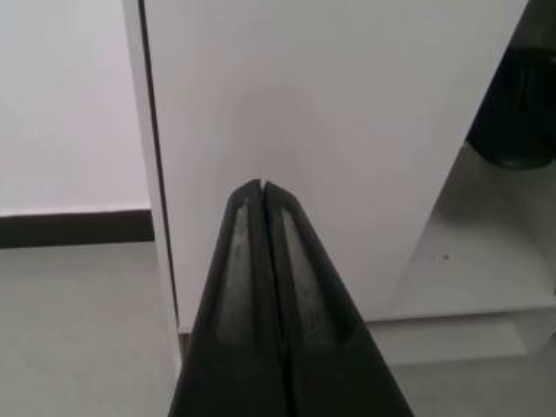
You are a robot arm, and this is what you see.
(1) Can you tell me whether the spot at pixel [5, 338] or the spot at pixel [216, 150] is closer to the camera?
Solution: spot at pixel [216, 150]
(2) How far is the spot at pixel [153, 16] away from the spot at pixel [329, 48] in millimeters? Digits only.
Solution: 112
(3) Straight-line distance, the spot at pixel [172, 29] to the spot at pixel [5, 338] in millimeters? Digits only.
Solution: 556
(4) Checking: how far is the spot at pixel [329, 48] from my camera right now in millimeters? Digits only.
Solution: 310
